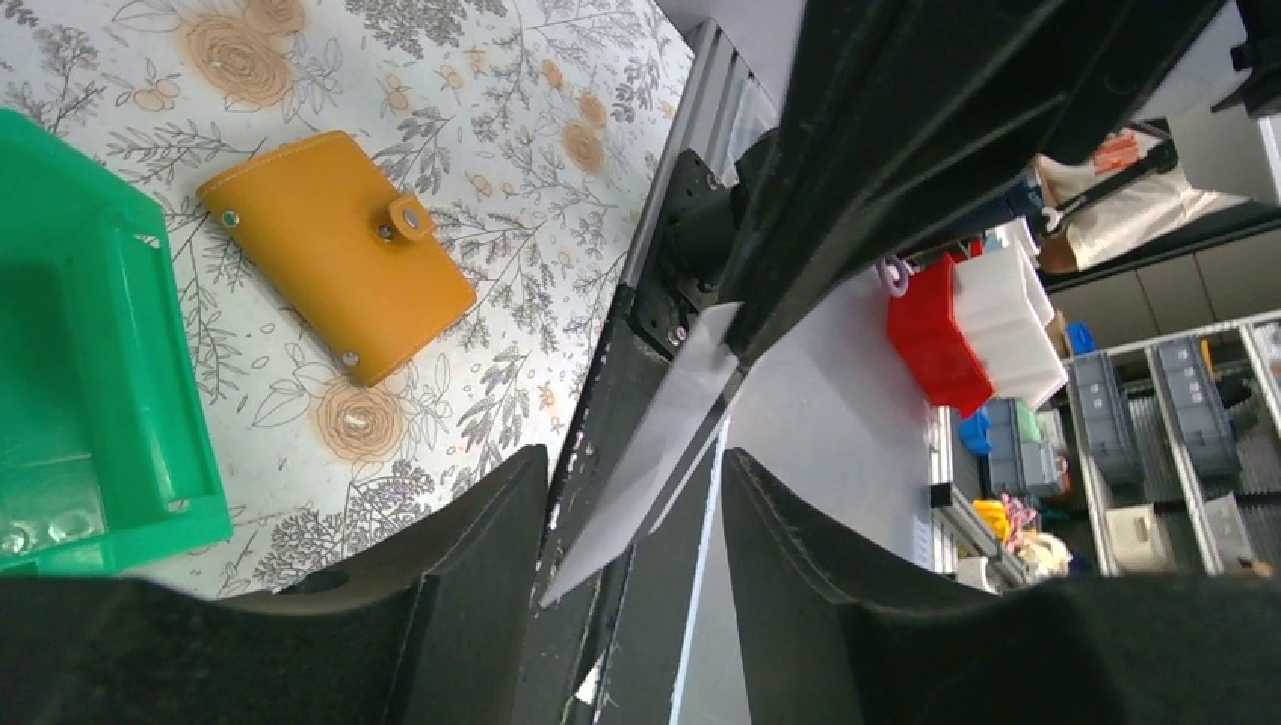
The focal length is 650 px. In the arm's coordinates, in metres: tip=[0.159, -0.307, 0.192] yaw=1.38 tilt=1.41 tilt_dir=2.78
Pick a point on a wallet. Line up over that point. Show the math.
Wallet: at (331, 230)
Spot straight below the gripper: (634, 451)
Gap right in the image: about -0.033 m
Gap up in the image: about 0.132 m
Image right, in the arm's axes = (cos(yaw), sin(yaw)) = (cos(1.38), sin(1.38)) = (0.190, 0.982)
Image up, in the arm's axes = (-sin(yaw), cos(yaw)) = (-0.982, 0.190)
Move = gap right * image right + gap up * image up = -0.033 * (0.190, 0.982) + 0.132 * (-0.982, 0.190) = (-0.136, -0.007) m
Target = tip + move = (0.159, -0.307) + (-0.136, -0.007) = (0.023, -0.314) m
Distance to move = sqrt((-0.136)^2 + (-0.007)^2) = 0.136 m
Lined up already (within 0.02 m)? 0.136 >= 0.02, so no
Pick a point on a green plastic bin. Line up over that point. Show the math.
Green plastic bin: at (114, 502)
Spot straight below the gripper: (634, 451)
Gap right in the image: about -0.071 m
Gap up in the image: about 0.005 m, ignoring height (the point only appears below the landing spot because of the viewpoint)
Image right, in the arm's axes = (cos(yaw), sin(yaw)) = (cos(1.38), sin(1.38)) = (0.190, 0.982)
Image up, in the arm's axes = (-sin(yaw), cos(yaw)) = (-0.982, 0.190)
Move = gap right * image right + gap up * image up = -0.071 * (0.190, 0.982) + 0.005 * (-0.982, 0.190) = (-0.018, -0.069) m
Target = tip + move = (0.159, -0.307) + (-0.018, -0.069) = (0.141, -0.376) m
Distance to move = sqrt((-0.018)^2 + (-0.069)^2) = 0.071 m
Lined up already (within 0.02 m)? 0.071 >= 0.02, so no
